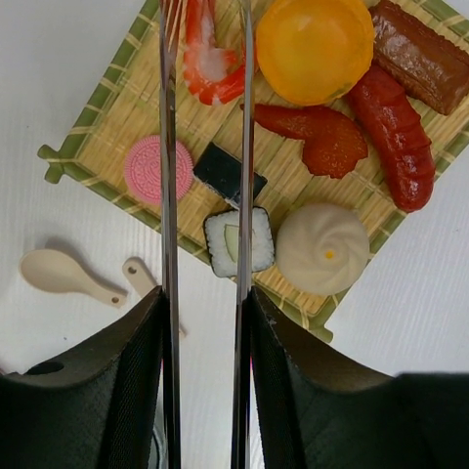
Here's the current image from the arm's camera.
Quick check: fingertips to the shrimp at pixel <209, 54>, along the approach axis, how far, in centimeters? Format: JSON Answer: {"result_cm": 14.5}
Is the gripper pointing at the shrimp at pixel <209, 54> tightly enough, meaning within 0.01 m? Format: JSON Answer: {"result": false}
